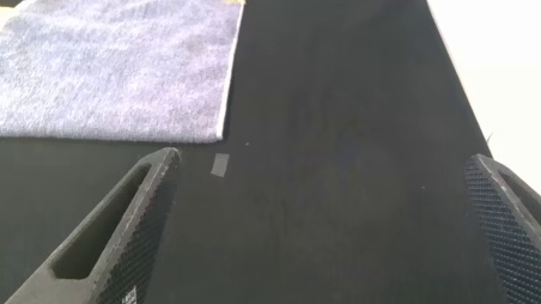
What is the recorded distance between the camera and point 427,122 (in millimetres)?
448

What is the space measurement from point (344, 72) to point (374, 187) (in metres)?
0.196

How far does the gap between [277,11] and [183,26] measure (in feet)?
0.495

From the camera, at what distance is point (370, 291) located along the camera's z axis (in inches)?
11.91

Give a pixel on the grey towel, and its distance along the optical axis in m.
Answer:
(89,70), 0.501 m

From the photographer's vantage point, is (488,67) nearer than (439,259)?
No

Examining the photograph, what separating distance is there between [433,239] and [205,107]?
0.923 feet

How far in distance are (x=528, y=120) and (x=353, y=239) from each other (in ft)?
0.710

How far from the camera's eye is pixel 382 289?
0.304 metres

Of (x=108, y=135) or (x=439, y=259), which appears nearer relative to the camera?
(x=439, y=259)

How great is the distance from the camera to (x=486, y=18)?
0.459 metres

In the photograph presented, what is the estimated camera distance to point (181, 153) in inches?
16.23

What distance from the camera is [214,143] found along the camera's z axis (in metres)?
0.422

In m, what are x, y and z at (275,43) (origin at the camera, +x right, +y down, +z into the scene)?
(0.008, -0.152, 0.563)

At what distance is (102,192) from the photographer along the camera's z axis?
379mm

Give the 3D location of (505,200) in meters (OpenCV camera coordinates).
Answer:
(0.062, 0.013, 0.098)

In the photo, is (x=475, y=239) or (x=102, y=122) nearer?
(x=475, y=239)

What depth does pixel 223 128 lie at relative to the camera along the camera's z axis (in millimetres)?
437
